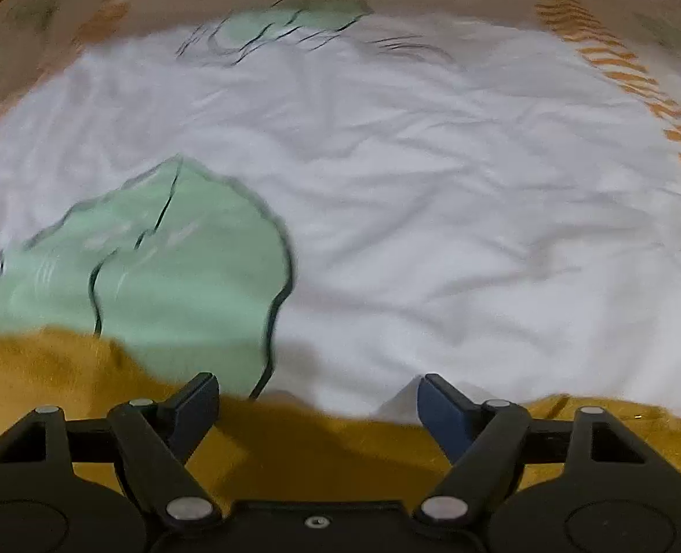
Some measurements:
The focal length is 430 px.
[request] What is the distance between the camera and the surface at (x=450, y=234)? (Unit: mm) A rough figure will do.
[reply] 211 mm
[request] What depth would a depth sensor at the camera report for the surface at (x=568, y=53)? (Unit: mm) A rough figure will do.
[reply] 397 mm
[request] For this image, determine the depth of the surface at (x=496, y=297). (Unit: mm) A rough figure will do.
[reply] 181 mm
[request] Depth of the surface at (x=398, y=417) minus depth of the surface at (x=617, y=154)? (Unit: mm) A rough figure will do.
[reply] -106 mm
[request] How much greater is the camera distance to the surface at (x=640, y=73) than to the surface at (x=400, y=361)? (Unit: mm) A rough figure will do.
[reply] 220 mm
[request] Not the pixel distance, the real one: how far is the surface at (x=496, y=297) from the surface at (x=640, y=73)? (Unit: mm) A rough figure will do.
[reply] 435 mm
